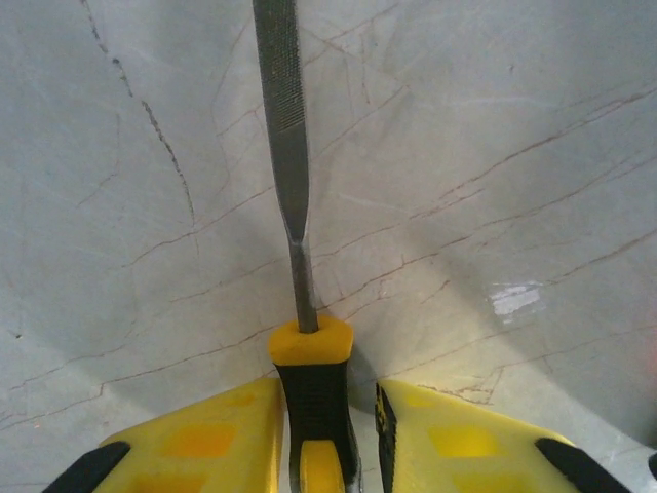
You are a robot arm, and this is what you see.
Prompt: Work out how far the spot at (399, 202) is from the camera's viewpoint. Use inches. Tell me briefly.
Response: Approximately 3.0 inches.

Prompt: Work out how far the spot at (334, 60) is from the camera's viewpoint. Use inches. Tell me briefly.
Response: The camera is 2.7 inches from the spot at (334, 60).

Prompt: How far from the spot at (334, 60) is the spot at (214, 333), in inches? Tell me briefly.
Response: They're about 2.4 inches apart.

